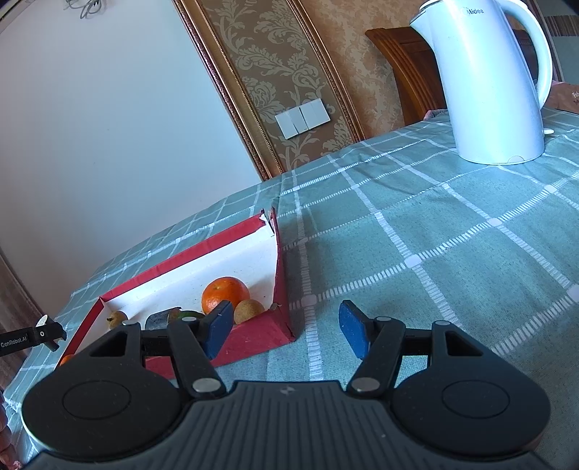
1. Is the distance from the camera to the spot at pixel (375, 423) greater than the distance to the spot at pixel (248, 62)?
no
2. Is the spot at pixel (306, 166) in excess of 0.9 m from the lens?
no
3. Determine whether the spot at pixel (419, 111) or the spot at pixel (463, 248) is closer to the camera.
spot at pixel (463, 248)
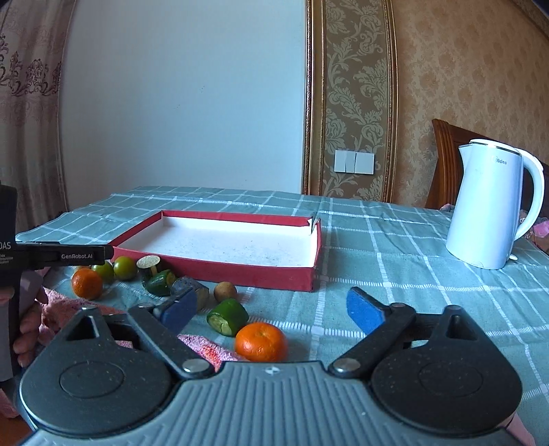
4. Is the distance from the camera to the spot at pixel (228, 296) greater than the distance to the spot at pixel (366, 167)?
no
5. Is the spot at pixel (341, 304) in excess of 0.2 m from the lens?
yes
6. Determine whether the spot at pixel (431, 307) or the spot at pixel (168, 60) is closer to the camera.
spot at pixel (431, 307)
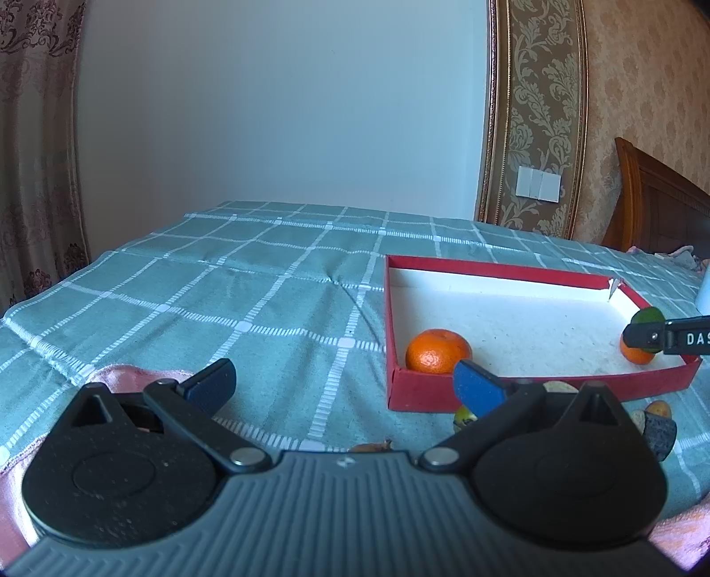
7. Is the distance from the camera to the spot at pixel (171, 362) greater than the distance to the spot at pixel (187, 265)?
no
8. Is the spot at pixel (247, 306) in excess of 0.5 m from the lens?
no
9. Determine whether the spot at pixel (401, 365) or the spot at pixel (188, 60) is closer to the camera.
spot at pixel (401, 365)
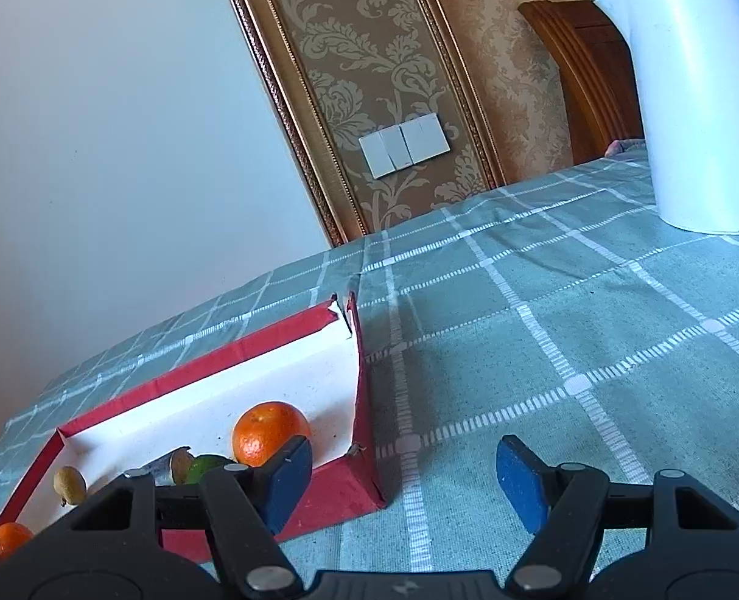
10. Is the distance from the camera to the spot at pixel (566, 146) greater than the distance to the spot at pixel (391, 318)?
yes
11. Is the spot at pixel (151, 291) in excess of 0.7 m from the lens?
yes
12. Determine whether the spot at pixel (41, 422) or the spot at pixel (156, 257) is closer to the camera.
spot at pixel (41, 422)
